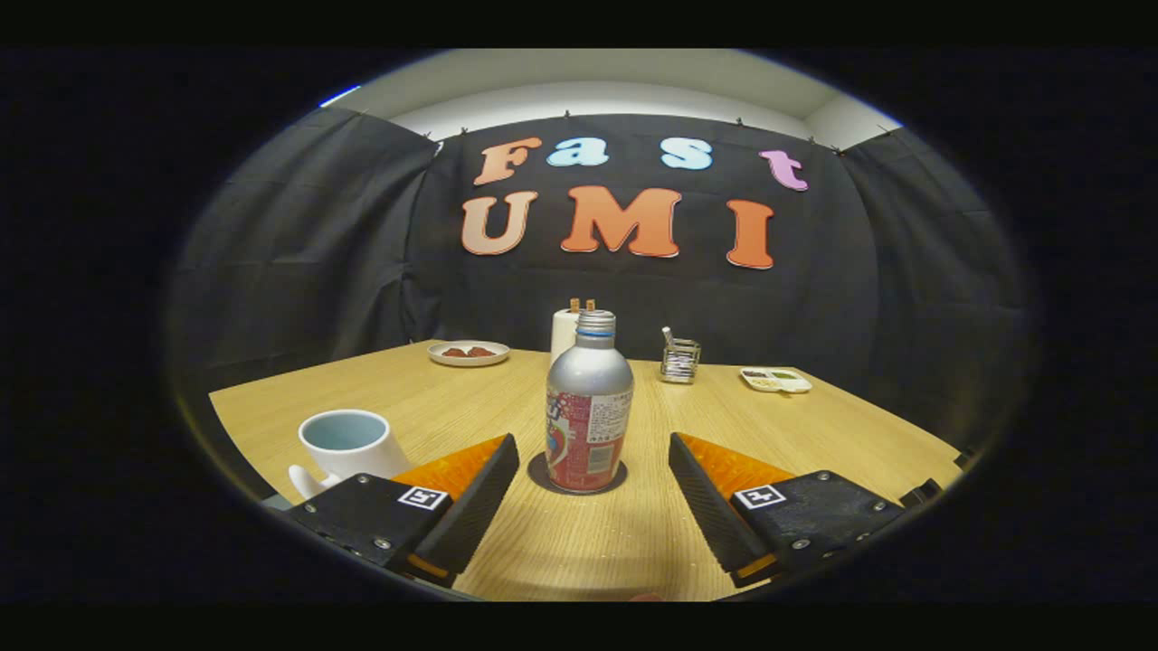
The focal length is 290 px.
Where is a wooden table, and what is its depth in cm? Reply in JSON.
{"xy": [561, 542], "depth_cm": 15.9}
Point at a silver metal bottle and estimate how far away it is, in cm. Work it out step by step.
Location: (589, 407)
Edges: (546, 400), (630, 402)
Span in pixels = √((630 - 546)² + (402 - 400)²) = 84 px
Physical span ≈ 6.9 cm
Depth = focal length × physical span / span in pixels = 290 × 6.9 / 84 = 23.8 cm
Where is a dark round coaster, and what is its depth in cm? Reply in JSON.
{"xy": [539, 474], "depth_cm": 26.1}
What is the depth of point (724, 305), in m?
0.802
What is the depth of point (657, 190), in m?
0.806
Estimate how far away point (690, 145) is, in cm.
76.7
